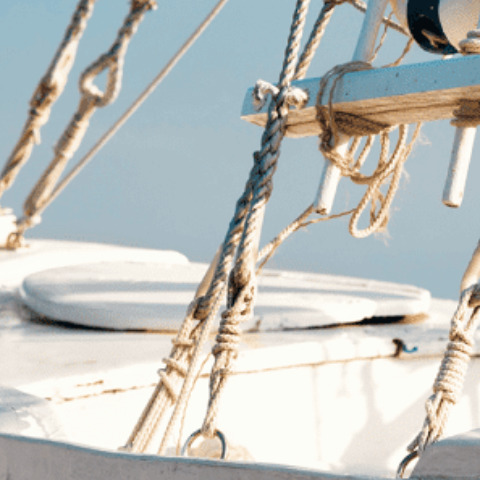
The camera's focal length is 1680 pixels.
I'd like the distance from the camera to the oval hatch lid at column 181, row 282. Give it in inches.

172.2 inches.

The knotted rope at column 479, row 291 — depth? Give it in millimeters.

2830 millimeters.

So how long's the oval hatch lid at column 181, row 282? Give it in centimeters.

102.0 centimeters.

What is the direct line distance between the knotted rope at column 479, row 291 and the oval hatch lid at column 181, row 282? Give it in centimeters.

165.0 centimeters.

